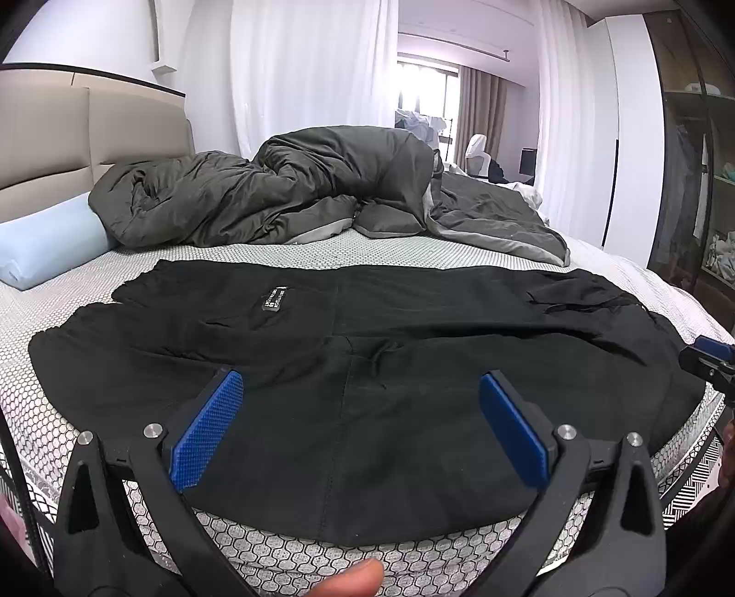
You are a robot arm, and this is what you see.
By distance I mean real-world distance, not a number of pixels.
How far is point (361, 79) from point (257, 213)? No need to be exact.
approx. 1.7 metres

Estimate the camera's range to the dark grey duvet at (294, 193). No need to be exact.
approx. 0.8 metres

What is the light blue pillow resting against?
The beige headboard

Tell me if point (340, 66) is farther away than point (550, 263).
yes

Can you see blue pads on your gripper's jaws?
Yes, blue pads

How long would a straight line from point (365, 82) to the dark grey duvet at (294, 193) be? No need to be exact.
approx. 1.6 metres

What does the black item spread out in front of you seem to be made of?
Fabric

